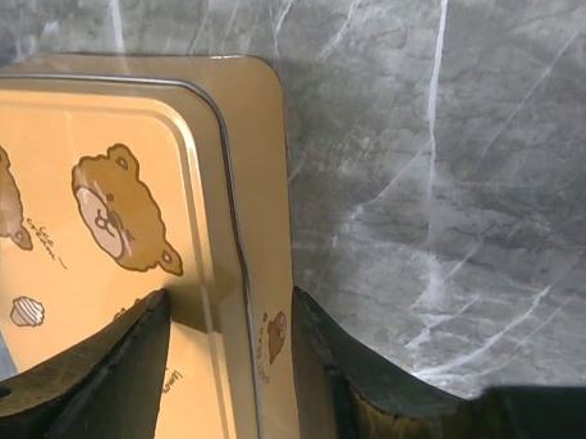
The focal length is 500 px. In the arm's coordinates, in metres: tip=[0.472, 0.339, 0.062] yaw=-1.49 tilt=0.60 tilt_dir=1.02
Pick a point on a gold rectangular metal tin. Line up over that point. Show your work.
Gold rectangular metal tin: pixel (169, 140)
Spot straight below the gripper: (228, 301)
Gap right in the image ≈ -0.009 m
Gap up in the image ≈ 0.052 m
Image right, in the arm's axes = (cos(yaw), sin(yaw)) = (cos(-1.49), sin(-1.49)) = (0.081, -0.997)
Image up, in the arm's axes = (-sin(yaw), cos(yaw)) = (0.997, 0.081)
Move = gap right * image right + gap up * image up = -0.009 * (0.081, -0.997) + 0.052 * (0.997, 0.081) = (0.051, 0.013) m
Target = tip + move = (0.472, 0.339) + (0.051, 0.013) = (0.523, 0.352) m
Distance to move = sqrt(0.051^2 + 0.013^2) = 0.053 m
Already lined up (within 0.02 m)? 0.053 >= 0.02, so no
